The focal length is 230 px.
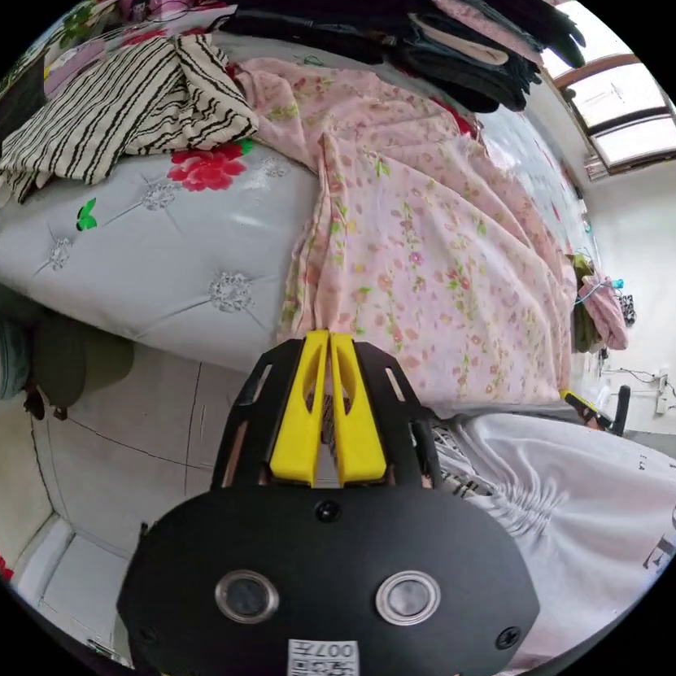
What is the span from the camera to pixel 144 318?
16.7 cm

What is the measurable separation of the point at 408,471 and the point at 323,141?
0.312m

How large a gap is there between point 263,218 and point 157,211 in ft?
0.364

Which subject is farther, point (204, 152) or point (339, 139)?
point (339, 139)

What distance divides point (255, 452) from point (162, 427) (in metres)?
1.227

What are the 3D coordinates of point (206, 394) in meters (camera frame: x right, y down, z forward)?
(-0.625, 0.273, 0.962)

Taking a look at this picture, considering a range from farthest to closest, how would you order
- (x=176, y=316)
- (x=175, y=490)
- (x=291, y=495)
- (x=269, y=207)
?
(x=175, y=490)
(x=269, y=207)
(x=176, y=316)
(x=291, y=495)

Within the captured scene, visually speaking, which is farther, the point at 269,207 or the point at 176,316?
the point at 269,207

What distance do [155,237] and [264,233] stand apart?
0.109 metres

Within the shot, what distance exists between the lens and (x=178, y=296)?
0.567 feet

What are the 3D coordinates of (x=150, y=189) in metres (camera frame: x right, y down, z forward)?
(-0.194, -0.153, 0.156)

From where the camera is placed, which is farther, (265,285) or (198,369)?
(198,369)

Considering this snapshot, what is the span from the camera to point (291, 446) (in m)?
0.067

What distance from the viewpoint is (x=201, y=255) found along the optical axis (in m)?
0.179

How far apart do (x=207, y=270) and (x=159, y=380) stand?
104.7 cm

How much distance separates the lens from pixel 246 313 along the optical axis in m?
0.196

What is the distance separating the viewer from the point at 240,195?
195 millimetres

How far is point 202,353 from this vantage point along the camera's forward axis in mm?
200

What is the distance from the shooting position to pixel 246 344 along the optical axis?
0.658 ft

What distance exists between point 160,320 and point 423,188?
0.364 m

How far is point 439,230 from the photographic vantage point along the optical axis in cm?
27.0

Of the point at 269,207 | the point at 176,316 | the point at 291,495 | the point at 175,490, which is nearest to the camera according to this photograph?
the point at 291,495

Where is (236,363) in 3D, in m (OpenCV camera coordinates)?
(-0.099, 0.025, 0.209)
